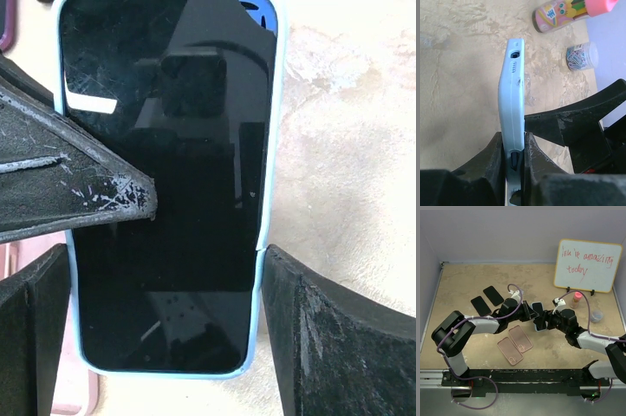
1. How far should I advance the hand so its fingertips are level with the phone at (x=170, y=156) (mm)? Answer in a sentence.
It's 14 mm.
2. L/R offset to the phone at (x=170, y=156) from the tips (mm)? Tell me briefly.
Roughly 1 mm right for the phone at (x=170, y=156).
